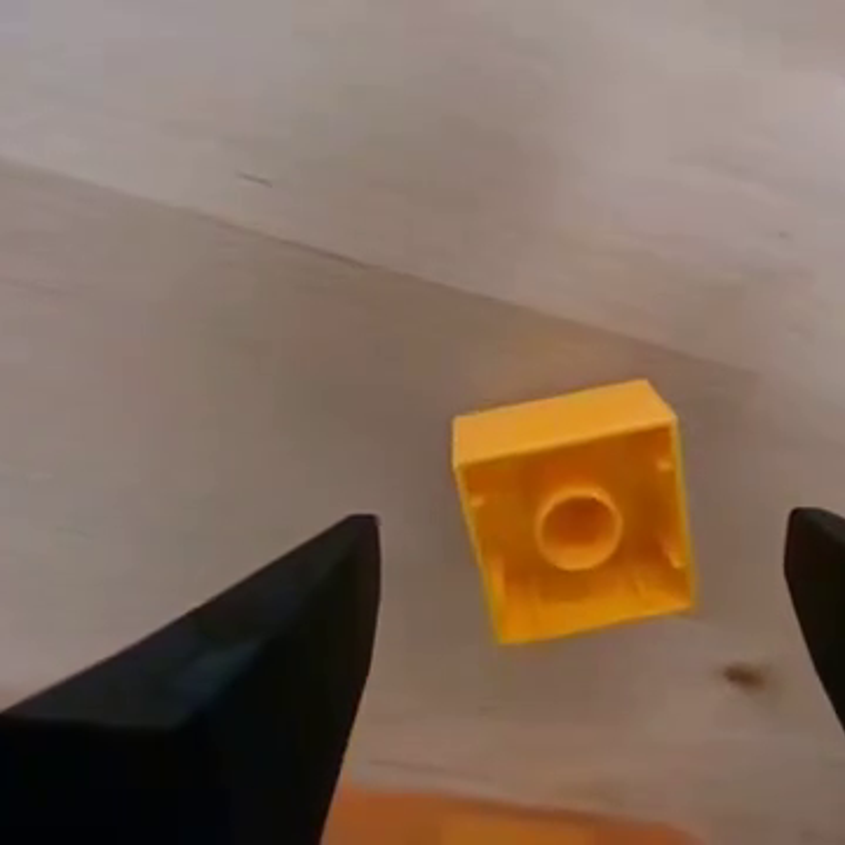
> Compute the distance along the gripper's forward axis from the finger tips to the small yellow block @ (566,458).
7 millimeters.
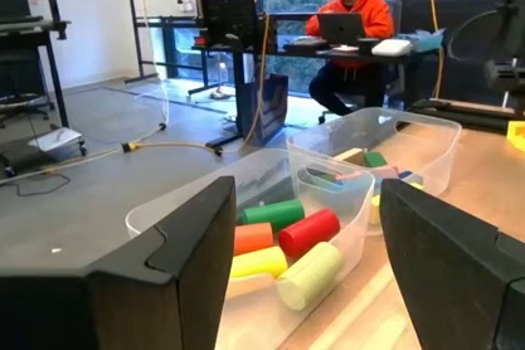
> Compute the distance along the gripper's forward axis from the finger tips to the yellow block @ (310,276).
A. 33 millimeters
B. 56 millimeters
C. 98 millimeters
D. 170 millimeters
D
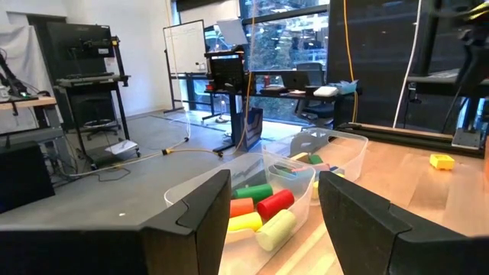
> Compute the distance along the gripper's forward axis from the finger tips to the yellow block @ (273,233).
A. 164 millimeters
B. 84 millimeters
A
